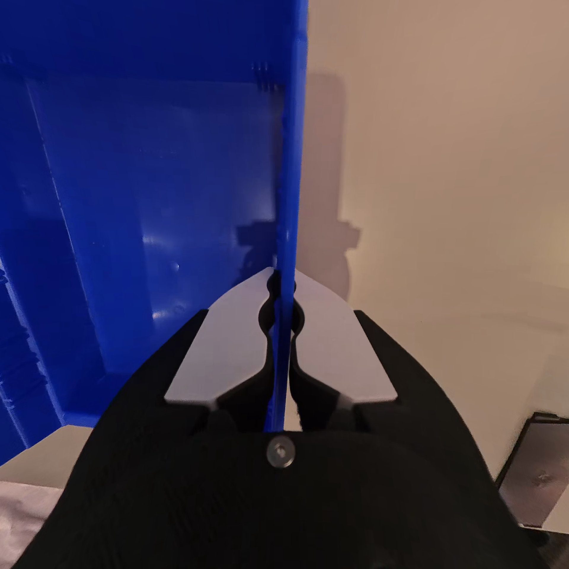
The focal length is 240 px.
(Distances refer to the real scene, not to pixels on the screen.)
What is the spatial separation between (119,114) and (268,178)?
112 millimetres

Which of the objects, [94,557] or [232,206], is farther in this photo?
[232,206]

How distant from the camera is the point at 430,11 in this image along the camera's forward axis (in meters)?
0.139

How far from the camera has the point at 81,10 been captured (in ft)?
0.358

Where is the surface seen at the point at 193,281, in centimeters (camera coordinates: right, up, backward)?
(-8.0, 0.2, -21.0)

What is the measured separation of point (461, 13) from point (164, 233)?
238 mm

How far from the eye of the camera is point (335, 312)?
0.095 m

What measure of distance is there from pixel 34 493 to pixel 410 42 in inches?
26.55

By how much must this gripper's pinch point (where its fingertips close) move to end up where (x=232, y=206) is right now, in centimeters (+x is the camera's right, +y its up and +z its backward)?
(-3.9, 5.4, -3.8)

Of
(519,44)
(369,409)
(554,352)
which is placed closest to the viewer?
(369,409)

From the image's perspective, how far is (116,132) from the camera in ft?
0.563

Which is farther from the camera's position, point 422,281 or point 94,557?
point 422,281

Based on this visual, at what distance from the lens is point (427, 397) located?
64 mm

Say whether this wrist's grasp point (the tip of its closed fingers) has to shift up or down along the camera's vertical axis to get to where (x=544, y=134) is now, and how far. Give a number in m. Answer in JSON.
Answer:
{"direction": "up", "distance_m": 0.091}

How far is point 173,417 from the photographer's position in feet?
0.198

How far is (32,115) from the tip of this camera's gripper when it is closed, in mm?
214

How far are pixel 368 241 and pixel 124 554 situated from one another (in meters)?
0.193

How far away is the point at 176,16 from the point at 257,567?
0.186 metres

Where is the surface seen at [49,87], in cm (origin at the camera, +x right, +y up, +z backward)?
(-16.2, 13.6, -16.4)

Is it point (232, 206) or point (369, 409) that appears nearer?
point (369, 409)

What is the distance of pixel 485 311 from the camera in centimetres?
20.0

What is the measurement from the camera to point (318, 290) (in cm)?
10.9

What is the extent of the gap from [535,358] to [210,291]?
29.4cm

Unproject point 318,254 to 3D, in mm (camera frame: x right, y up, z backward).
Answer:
(28, 25, -196)

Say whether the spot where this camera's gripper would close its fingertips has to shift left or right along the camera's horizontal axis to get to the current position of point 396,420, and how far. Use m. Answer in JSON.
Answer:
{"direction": "right", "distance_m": 0.029}

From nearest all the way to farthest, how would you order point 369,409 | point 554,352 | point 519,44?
point 369,409 → point 519,44 → point 554,352

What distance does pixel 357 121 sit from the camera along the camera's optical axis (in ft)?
0.529
